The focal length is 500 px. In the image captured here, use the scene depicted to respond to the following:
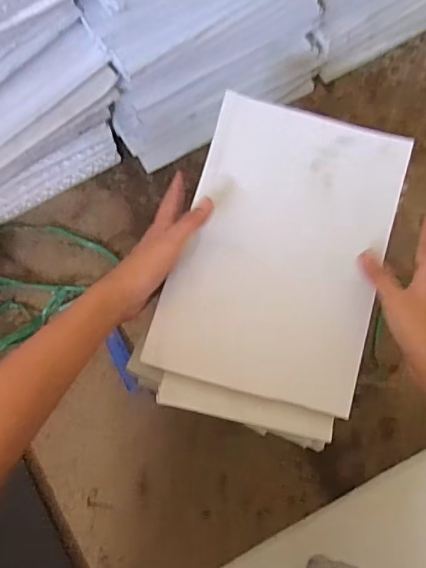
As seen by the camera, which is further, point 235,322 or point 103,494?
point 103,494

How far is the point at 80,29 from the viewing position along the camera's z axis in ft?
1.75

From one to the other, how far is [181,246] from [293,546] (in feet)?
1.27

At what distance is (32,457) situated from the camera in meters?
0.60

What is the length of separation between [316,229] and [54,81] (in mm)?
314

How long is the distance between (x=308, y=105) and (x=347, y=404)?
1.586 feet

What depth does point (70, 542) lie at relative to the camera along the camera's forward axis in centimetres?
56.9

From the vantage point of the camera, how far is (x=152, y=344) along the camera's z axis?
0.41 m

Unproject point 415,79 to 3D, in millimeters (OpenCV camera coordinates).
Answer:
(293, -287, 777)

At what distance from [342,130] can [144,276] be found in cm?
24.2

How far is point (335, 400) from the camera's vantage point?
16.44 inches

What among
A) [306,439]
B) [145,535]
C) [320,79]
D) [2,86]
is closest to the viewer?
[306,439]

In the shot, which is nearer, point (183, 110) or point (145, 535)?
point (145, 535)

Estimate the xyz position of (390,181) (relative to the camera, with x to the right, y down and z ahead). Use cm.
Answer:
(16.2, -8.8, 47.8)

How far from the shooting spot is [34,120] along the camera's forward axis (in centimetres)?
55.1

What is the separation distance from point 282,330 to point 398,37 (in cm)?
56.9

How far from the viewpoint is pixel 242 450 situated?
0.61 m

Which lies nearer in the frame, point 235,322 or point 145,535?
point 235,322

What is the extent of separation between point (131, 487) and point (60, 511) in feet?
0.30

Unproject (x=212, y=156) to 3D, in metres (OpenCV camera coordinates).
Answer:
(-0.002, -0.111, 0.474)

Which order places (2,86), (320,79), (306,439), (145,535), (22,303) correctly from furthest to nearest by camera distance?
(320,79)
(22,303)
(145,535)
(2,86)
(306,439)

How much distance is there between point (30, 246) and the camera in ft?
2.26

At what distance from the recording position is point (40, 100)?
1.787ft
